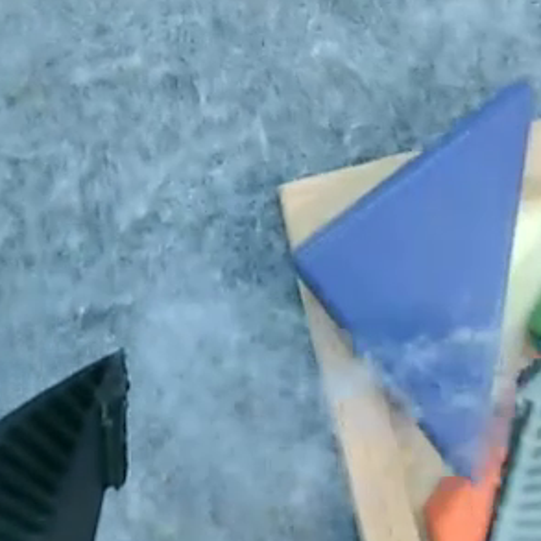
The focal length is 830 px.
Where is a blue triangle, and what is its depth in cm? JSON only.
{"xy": [407, 268], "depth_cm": 13.4}
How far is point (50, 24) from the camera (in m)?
0.15
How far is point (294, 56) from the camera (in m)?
0.15
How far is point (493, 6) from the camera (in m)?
0.15
